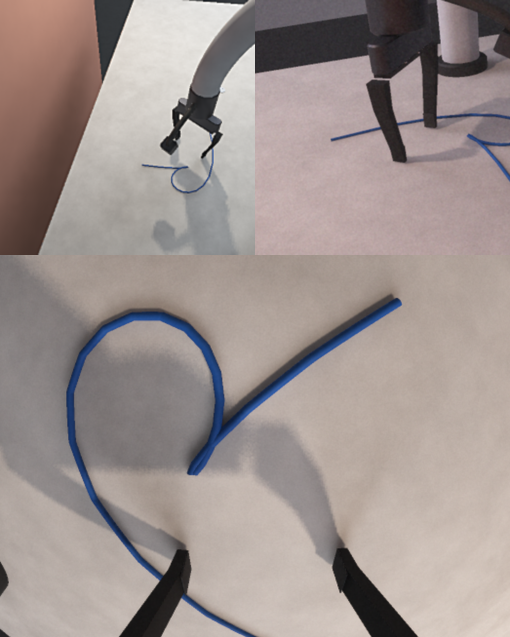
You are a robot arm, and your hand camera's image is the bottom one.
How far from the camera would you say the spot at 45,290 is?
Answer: 9.6 centimeters.
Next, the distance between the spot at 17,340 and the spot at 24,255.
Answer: 4.6 centimeters.
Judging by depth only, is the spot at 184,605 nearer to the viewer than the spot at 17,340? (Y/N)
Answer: N.
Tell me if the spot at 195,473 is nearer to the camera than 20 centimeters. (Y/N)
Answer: Y.
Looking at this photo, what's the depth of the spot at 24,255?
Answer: 8.6 centimeters.
